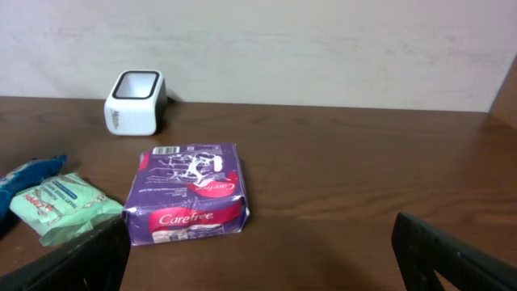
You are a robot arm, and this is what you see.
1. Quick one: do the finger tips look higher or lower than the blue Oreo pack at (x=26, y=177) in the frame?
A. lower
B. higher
A. lower
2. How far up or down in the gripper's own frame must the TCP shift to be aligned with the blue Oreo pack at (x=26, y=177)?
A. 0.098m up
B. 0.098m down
B. 0.098m down
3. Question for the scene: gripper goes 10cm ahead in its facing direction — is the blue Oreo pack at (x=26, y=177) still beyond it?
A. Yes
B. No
A. Yes
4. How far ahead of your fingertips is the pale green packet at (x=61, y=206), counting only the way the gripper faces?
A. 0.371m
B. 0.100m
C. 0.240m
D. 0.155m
D. 0.155m
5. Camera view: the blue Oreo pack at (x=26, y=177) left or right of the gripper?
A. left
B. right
A. left
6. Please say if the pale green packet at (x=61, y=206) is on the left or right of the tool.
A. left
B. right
A. left
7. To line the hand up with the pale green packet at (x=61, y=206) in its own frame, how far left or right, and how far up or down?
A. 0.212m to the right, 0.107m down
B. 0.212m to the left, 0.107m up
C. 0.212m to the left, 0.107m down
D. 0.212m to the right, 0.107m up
C. 0.212m to the left, 0.107m down
